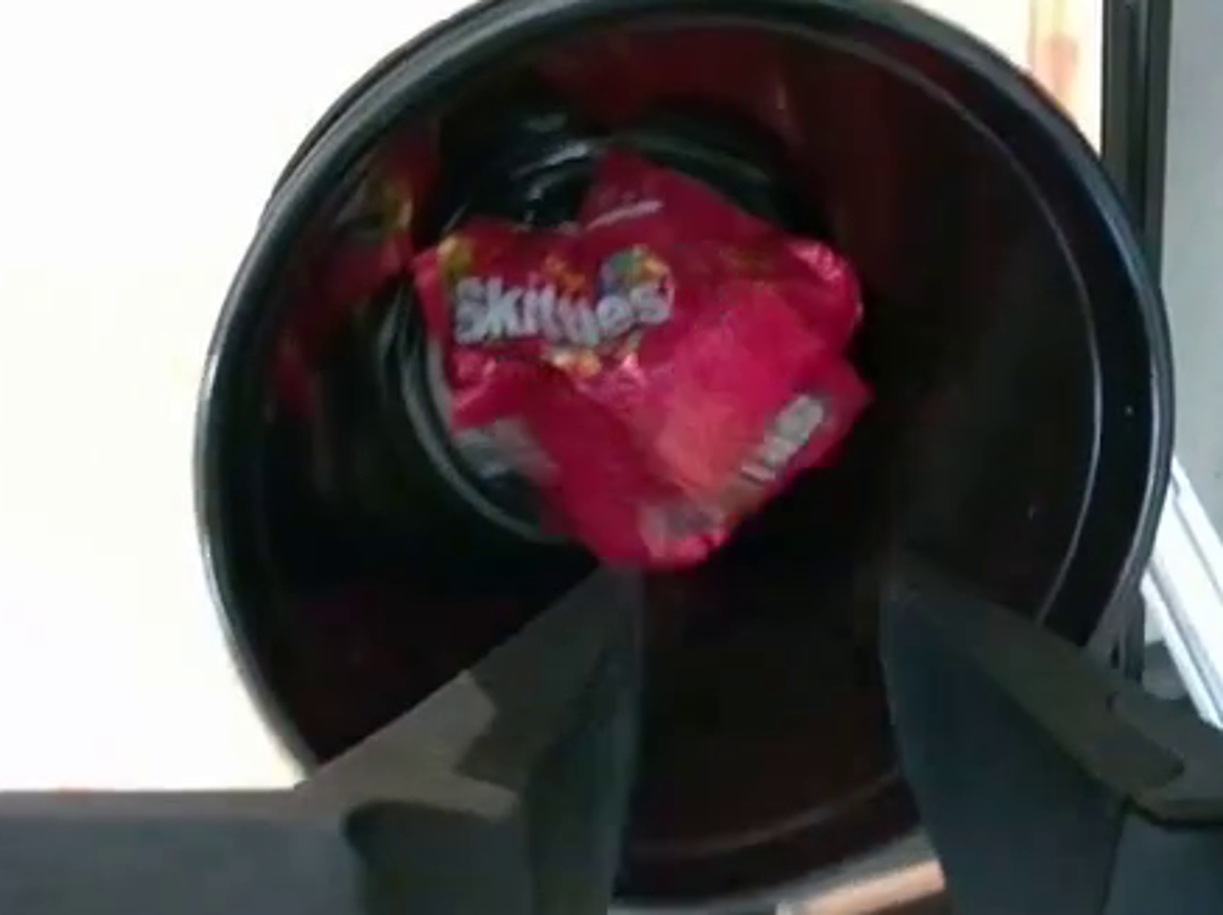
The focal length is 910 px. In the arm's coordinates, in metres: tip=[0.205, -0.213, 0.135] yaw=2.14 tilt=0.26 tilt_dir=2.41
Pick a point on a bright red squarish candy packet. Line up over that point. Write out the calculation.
Bright red squarish candy packet: pixel (639, 325)
Where the gripper would land: (616, 406)
Error right in the image ≈ 0.006 m
Error up in the image ≈ 0.019 m
Image right, in the arm's axes = (cos(yaw), sin(yaw)) = (cos(2.14), sin(2.14)) = (-0.539, 0.842)
Image up, in the arm's axes = (-sin(yaw), cos(yaw)) = (-0.842, -0.539)
Move = error right × image right + error up × image up = 0.006 × (-0.539, 0.842) + 0.019 × (-0.842, -0.539) = (-0.019, -0.005) m
Goal = tip + move = (0.205, -0.213) + (-0.019, -0.005) = (0.186, -0.218) m
Length of the move = √((-0.019)² + (-0.005)²) = 0.01965 m
Lined up before the move (within 0.02 m)? 0.01965 < 0.02, so yes
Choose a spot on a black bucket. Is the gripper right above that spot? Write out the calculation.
Black bucket: pixel (577, 43)
Where the gripper would land: (616, 406)
Error right in the image ≈ -0.017 m
Error up in the image ≈ 0.066 m
Image right, in the arm's axes = (cos(yaw), sin(yaw)) = (cos(2.14), sin(2.14)) = (-0.539, 0.842)
Image up, in the arm's axes = (-sin(yaw), cos(yaw)) = (-0.842, -0.539)
Move = error right × image right + error up × image up = -0.017 × (-0.539, 0.842) + 0.066 × (-0.842, -0.539) = (-0.046, -0.050) m
Goal = tip + move = (0.205, -0.213) + (-0.046, -0.050) = (0.159, -0.263) m
Length of the move = √((-0.046)² + (-0.050)²) = 0.068 m
Lined up (within 0.02 m)? 0.068 ≥ 0.02, so no
